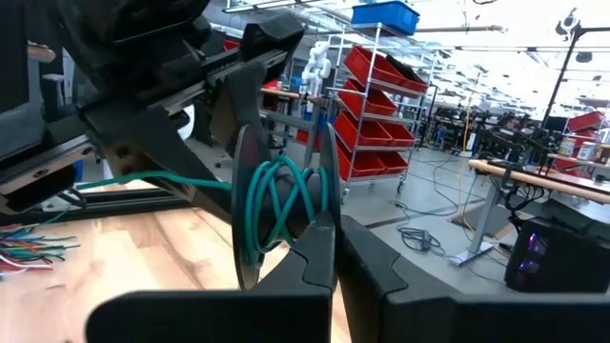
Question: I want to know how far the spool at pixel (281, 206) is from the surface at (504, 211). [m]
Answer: 3.063 metres.

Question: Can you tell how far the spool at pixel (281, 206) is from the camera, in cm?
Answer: 11.7 centimetres.

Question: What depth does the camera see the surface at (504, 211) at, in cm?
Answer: 263.3 centimetres.

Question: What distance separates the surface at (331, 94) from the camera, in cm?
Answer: 333.2 centimetres.

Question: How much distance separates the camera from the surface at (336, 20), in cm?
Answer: 512.0 centimetres.

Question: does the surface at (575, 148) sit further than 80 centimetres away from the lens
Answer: Yes.

